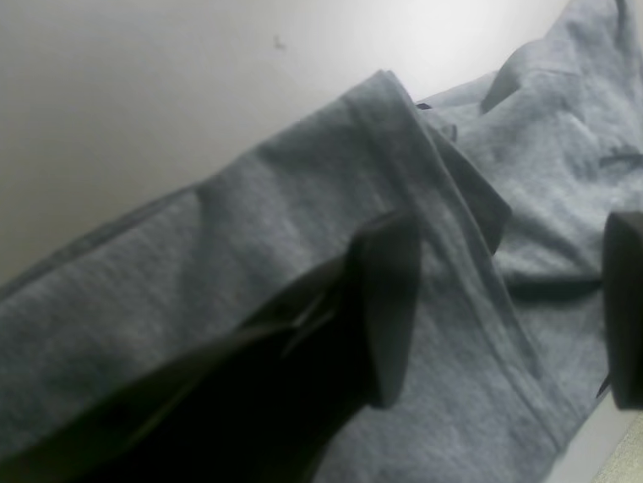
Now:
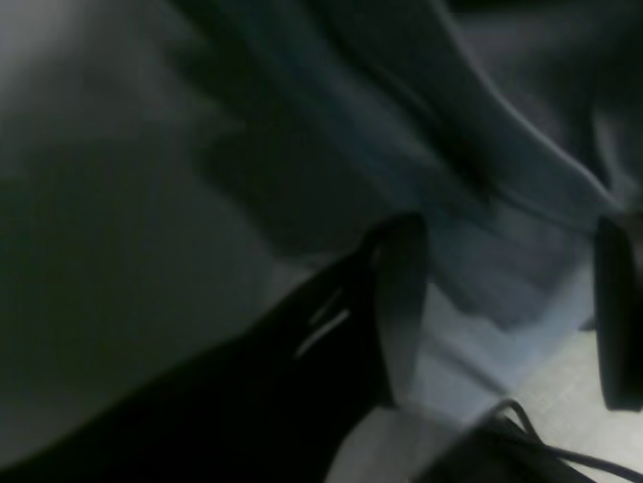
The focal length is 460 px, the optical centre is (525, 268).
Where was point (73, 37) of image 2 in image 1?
[31, 445]
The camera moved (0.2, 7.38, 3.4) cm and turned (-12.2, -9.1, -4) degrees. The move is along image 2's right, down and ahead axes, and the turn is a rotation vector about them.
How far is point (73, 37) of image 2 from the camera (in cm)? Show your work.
In image 1: (31, 445)
Lens distortion: too large to triangulate
Depth by eye ≈ 12.3 cm
